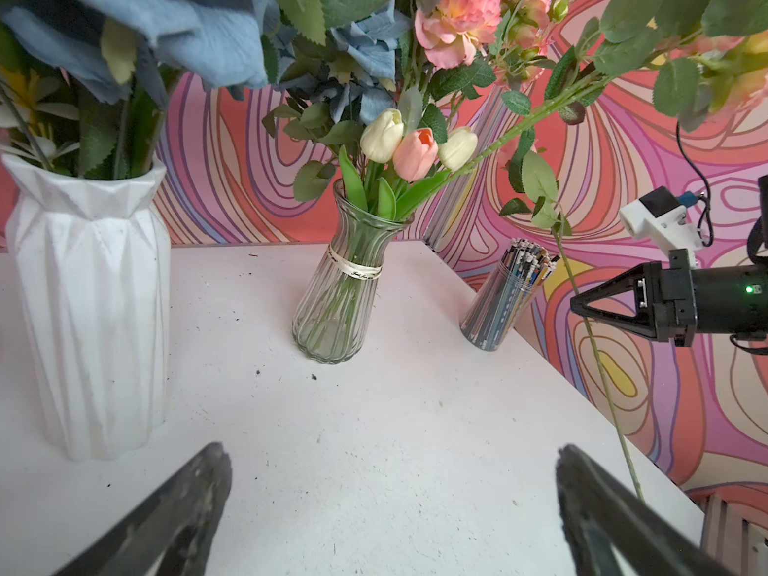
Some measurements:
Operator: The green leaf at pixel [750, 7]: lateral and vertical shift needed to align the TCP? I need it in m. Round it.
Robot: Right: 0.14 metres and up: 0.12 metres.
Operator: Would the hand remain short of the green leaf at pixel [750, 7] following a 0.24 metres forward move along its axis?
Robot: No.
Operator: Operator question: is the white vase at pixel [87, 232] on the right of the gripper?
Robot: No.
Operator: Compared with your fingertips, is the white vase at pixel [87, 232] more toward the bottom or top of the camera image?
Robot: Top.
